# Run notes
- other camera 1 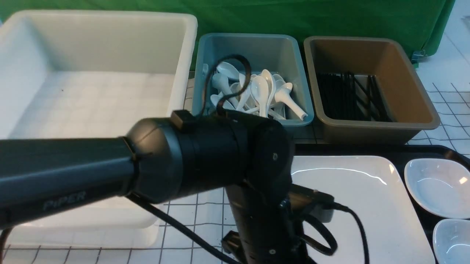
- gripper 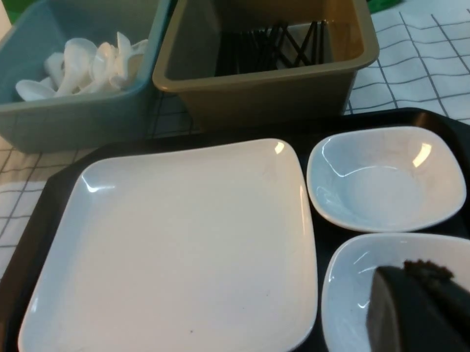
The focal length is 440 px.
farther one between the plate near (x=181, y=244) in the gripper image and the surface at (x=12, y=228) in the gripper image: The surface at (x=12, y=228) in the gripper image.
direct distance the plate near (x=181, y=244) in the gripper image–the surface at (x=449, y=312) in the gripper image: 34.6 centimeters.
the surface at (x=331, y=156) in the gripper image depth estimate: 43.5 centimeters.
